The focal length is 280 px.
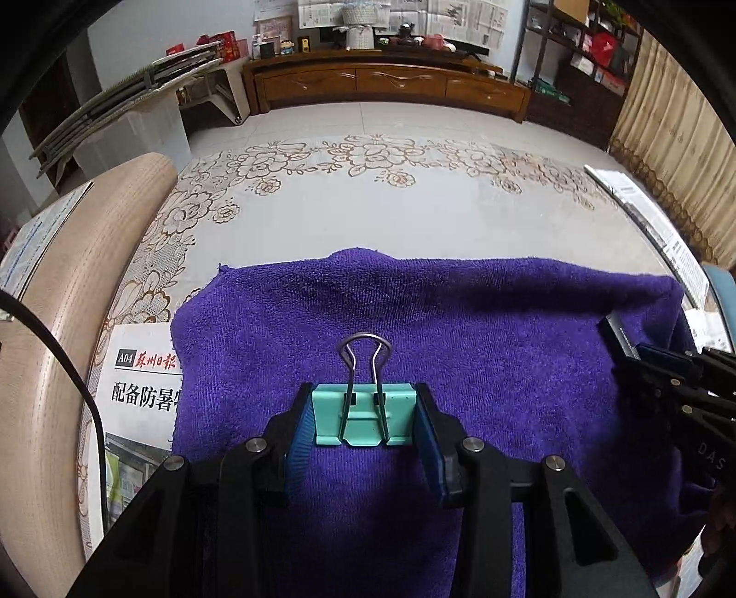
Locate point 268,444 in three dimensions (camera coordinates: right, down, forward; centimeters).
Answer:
(-2.8, 3.7, 7.5)

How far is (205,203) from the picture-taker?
0.697 feet

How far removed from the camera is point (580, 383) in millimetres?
126

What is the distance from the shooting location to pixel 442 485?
65 millimetres

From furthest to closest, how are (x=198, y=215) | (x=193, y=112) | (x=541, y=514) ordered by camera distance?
(x=193, y=112) → (x=198, y=215) → (x=541, y=514)

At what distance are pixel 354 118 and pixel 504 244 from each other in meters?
1.47

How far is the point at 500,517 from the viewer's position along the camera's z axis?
0.154 feet

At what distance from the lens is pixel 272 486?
6.3 centimetres

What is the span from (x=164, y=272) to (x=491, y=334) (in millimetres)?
226

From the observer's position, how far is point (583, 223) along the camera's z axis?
20.9 cm

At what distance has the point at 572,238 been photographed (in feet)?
0.64

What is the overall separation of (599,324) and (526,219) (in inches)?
4.30

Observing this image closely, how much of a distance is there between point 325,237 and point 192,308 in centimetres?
10.2

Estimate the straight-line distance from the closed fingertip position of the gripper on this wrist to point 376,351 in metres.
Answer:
0.02

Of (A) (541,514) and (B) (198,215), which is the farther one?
(B) (198,215)

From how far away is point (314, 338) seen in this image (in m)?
0.13

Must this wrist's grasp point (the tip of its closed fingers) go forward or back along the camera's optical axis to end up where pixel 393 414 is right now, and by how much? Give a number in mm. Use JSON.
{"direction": "back", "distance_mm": 23}

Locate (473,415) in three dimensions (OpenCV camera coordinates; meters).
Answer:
(0.052, 0.045, 0.121)

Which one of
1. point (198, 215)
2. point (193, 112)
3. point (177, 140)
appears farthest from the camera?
point (193, 112)

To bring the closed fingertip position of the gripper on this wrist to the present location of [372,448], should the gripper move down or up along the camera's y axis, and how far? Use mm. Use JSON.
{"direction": "down", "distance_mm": 21}

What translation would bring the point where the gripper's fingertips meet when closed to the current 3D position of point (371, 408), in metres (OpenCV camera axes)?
(0.003, 0.000, -0.024)

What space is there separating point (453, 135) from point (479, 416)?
1.49 metres

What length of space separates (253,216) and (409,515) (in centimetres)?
21.9

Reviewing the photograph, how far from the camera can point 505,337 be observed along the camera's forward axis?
14.1cm

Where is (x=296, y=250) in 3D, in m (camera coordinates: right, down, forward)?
(-0.044, -0.046, 0.180)

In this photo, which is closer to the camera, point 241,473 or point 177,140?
point 241,473

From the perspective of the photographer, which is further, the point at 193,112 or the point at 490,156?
the point at 193,112
